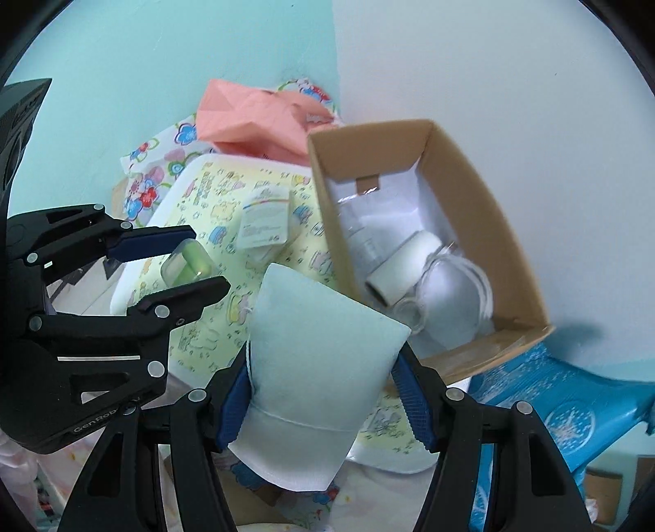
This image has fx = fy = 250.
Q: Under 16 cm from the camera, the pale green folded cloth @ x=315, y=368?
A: Yes.
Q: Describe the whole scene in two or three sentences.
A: Black gripper jaws with blue pads reach in from the left and the bottom, and the bottom pair holds a pale, folded, cloth-like item. Behind it are an open cardboard box with white items inside, a white-rimmed surface with a yellow animal pattern, and a bottle with a white label. Floral and pink fabric-like material lies at the back, and a shiny blue packet is on the right.
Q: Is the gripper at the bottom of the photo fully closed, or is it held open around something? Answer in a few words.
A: Held open around an object
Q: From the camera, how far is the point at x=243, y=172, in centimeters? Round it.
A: Roughly 38 cm.
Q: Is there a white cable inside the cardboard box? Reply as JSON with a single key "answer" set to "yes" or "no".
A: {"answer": "yes"}
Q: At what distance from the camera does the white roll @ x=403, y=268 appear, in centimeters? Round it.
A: About 29 cm.
